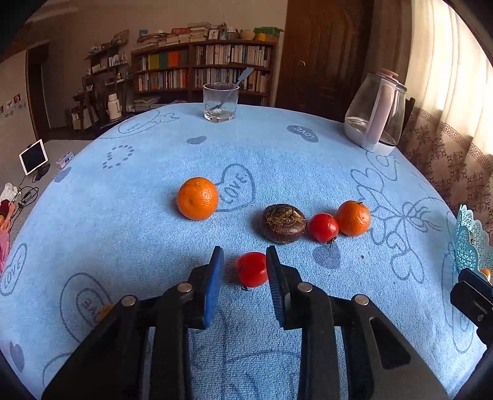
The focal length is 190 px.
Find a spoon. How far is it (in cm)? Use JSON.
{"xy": [245, 75], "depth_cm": 29.5}
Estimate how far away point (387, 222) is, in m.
0.193
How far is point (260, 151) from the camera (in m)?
0.278
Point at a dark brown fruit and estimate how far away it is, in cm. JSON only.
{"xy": [283, 223], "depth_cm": 15.8}
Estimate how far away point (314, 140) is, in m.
0.337
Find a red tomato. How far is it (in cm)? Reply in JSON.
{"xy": [252, 269], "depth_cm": 12.6}
